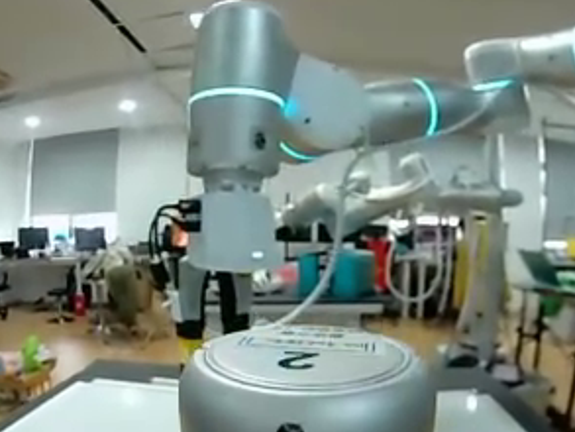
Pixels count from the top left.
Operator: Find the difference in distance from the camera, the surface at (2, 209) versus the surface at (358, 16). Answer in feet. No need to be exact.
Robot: 6
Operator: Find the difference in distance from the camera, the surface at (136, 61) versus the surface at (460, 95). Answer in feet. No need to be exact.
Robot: 10
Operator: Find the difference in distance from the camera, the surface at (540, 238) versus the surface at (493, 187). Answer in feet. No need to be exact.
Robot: 8
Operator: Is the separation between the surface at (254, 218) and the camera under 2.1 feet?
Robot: Yes.
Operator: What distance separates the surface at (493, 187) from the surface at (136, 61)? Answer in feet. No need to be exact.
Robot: 11
